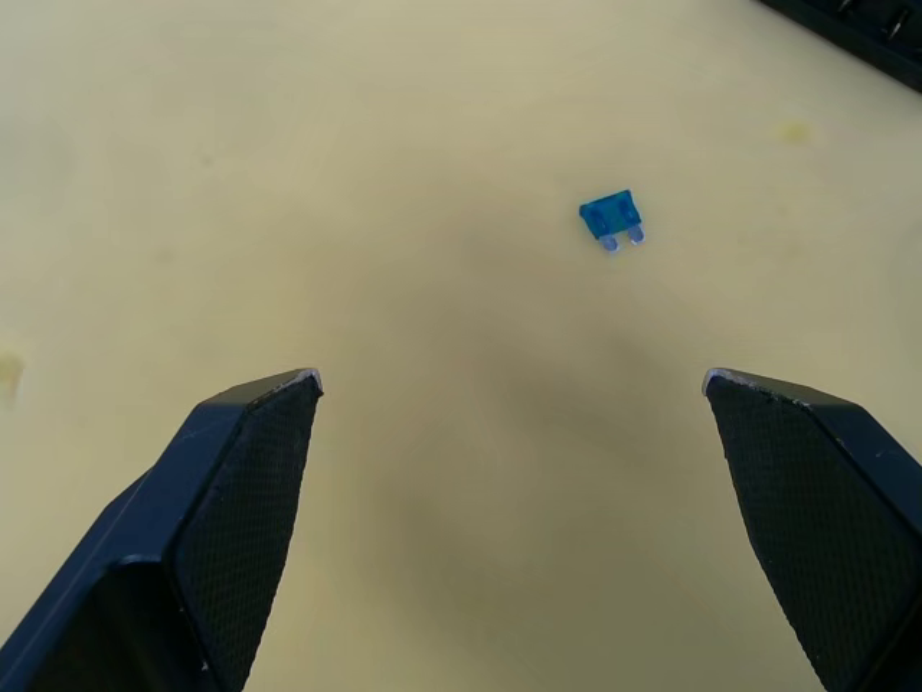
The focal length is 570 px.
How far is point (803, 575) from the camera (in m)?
0.074
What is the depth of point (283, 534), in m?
0.083
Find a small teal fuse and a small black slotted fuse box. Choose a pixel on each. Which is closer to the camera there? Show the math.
Small teal fuse: pixel (612, 215), depth ≈ 19.1 cm
Small black slotted fuse box: pixel (879, 29), depth ≈ 21.1 cm
Compare the depths: 19.1 < 21.1
Closer to the camera: small teal fuse
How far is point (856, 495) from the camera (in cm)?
6.4
